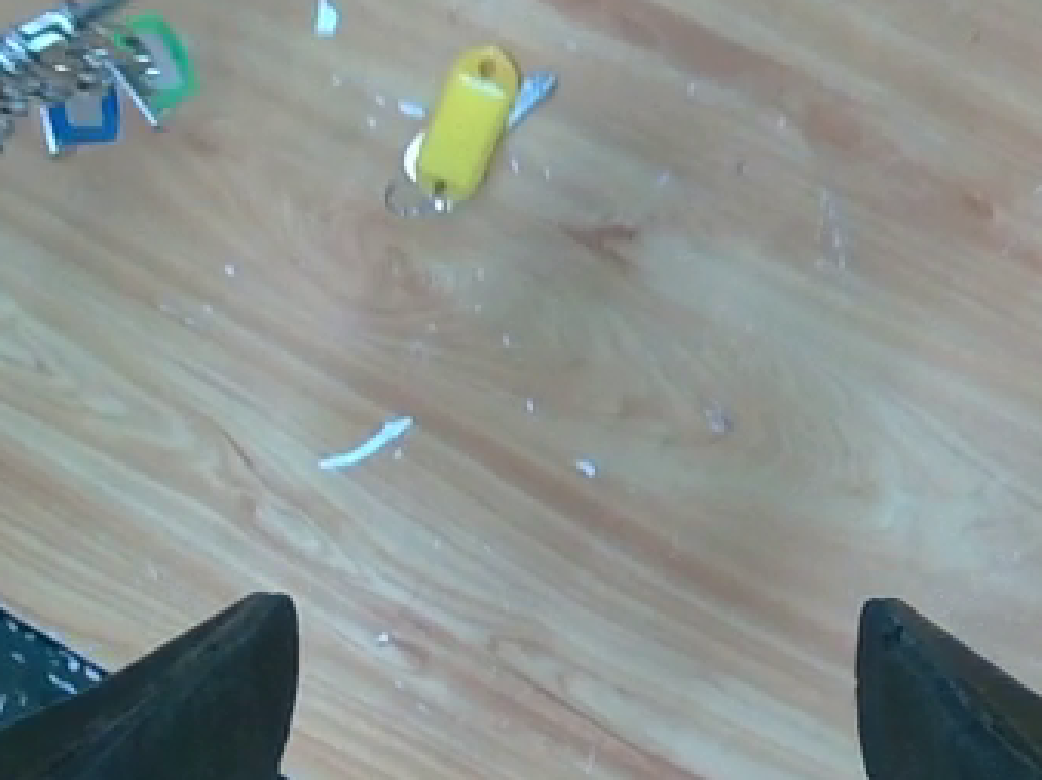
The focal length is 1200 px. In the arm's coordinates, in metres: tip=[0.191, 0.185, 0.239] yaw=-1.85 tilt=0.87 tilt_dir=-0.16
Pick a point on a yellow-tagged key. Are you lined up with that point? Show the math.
Yellow-tagged key: at (470, 115)
Going straight down, the gripper lands at: (702, 533)
Gap right in the picture ≈ -0.072 m
Gap up in the picture ≈ 0.129 m
Picture right, in the arm's axes = (cos(yaw), sin(yaw)) = (cos(-1.85), sin(-1.85)) = (-0.276, -0.961)
Picture up, in the arm's axes = (-sin(yaw), cos(yaw)) = (0.961, -0.276)
Move = gap right × picture right + gap up × picture up = -0.072 × (-0.276, -0.961) + 0.129 × (0.961, -0.276) = (0.144, 0.034) m
Goal = tip + move = (0.191, 0.185) + (0.144, 0.034) = (0.335, 0.219) m
Distance to move = √(0.144² + 0.034²) = 0.148 m
Lined up (within 0.02 m)? 0.148 ≥ 0.02, so no
